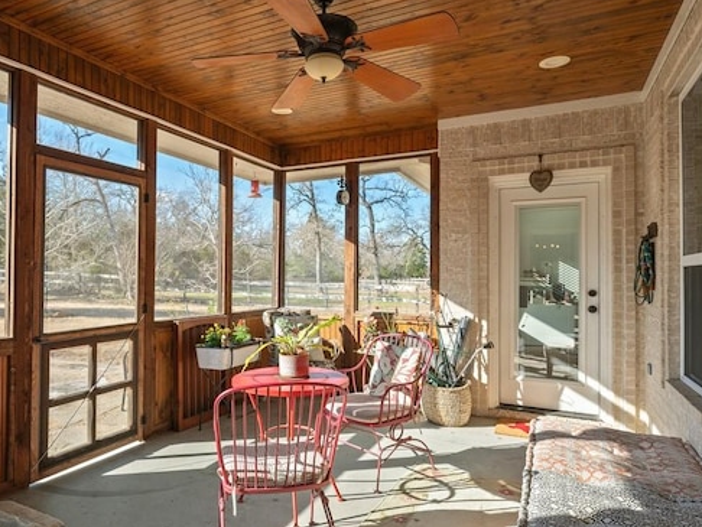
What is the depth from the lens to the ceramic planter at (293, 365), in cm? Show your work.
Edge pixels: (278, 365), (309, 365)
Actual size across the line of sight: about 19.1 cm
Size in pixels = 309 - 278 = 31 px
Focal length: about 520 px
Distance from the camera = focal length * actual size / size in pixels = 520 * 19.1 / 31 = 320.4 cm
